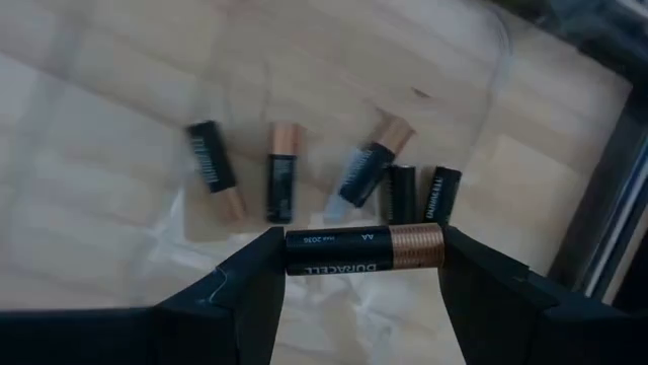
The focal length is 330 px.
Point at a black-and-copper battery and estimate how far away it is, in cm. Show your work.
Location: (383, 247)
Edges: (363, 228), (366, 271)
Size in the image = √((366 - 363)² + (271 - 228)²) = 43 px
Actual size ≈ 1.3 cm
Depth = focal length × actual size / size in the image = 330 × 1.3 / 43 = 10.0 cm
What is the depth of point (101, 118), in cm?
15.5
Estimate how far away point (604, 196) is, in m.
0.20
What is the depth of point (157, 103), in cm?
15.8
